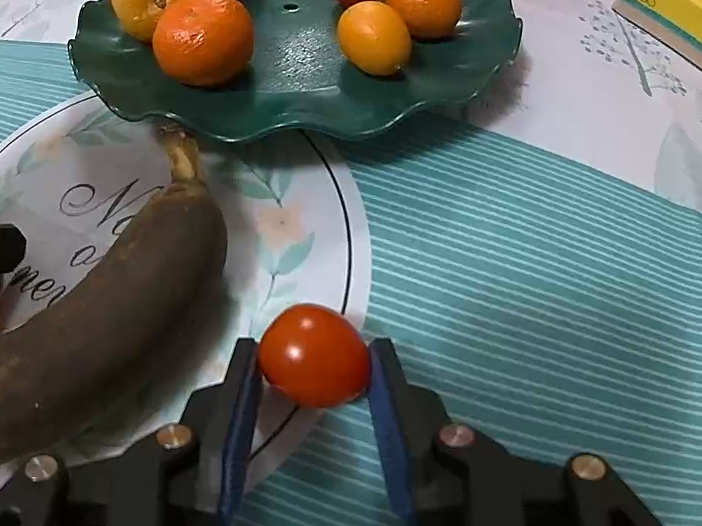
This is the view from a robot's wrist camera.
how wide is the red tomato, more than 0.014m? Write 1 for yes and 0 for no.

1

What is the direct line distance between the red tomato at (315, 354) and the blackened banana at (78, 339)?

roughly 0.061m

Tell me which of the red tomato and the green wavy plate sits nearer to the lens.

The red tomato, by the look of it.

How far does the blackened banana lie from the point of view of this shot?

Maybe 0.100m.

